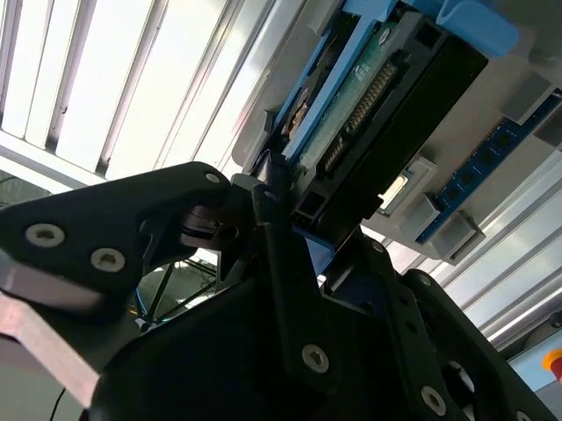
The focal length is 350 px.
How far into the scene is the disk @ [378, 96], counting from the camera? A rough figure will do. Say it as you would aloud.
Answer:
ten centimetres
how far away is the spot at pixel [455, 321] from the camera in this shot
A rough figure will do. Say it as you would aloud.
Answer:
ten centimetres
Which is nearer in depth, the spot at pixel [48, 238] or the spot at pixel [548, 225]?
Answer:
the spot at pixel [48, 238]
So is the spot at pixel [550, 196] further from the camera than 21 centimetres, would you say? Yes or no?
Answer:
yes
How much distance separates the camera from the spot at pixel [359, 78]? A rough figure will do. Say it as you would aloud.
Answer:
eleven centimetres
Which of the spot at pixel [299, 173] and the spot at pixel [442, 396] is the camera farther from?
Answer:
the spot at pixel [299, 173]
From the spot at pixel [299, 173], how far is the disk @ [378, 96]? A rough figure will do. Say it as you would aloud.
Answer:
four centimetres
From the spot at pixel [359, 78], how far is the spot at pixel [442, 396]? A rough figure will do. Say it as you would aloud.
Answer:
nine centimetres
